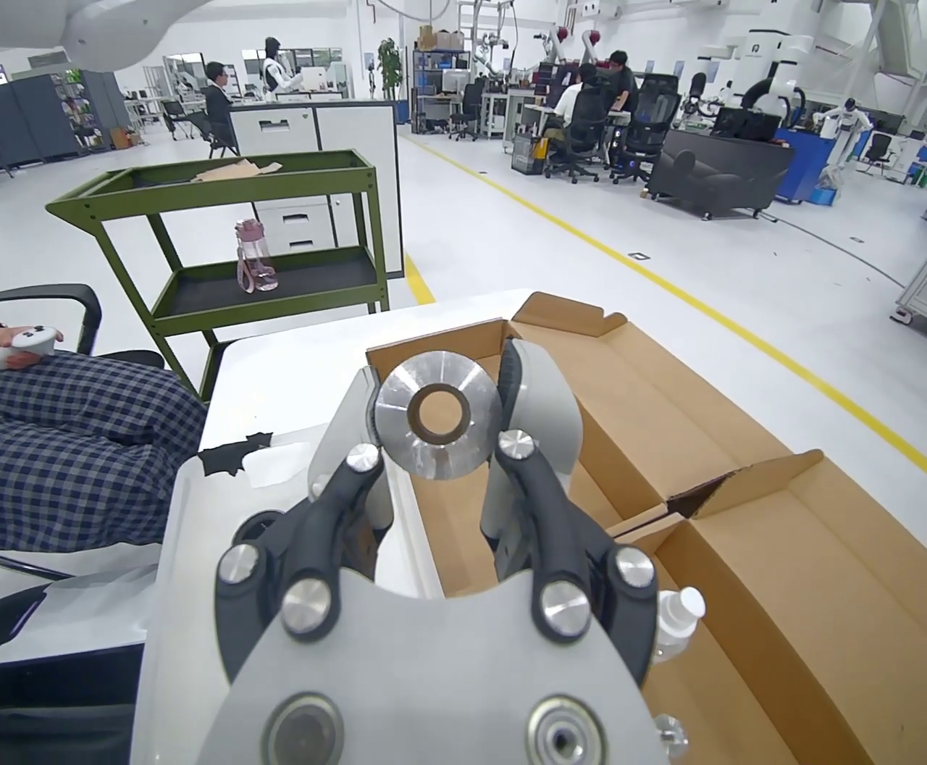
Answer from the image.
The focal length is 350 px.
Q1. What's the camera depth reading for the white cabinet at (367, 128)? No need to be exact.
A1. ~157 centimeters.

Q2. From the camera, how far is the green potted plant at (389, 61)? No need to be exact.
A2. ~513 centimeters.

